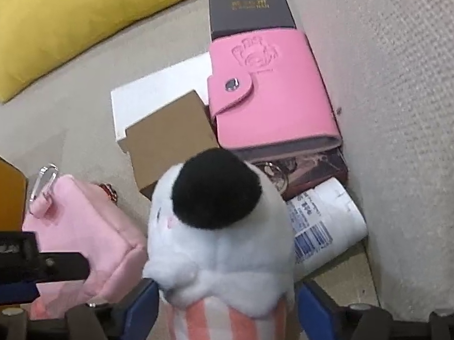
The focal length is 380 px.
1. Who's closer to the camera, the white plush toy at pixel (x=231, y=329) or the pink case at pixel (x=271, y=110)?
The white plush toy
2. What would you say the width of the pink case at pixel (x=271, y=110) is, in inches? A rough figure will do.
3 inches
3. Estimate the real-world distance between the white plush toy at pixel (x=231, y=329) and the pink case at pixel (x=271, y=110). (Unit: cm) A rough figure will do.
15 centimeters
